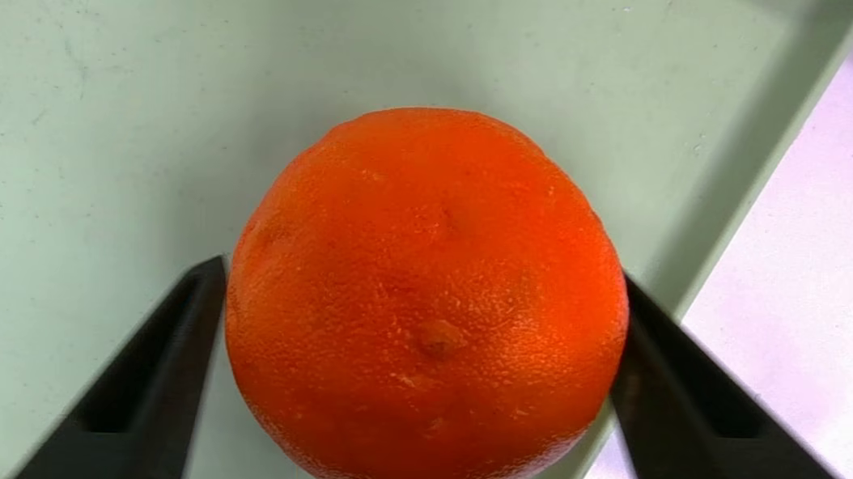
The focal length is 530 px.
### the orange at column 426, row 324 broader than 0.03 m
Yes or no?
yes

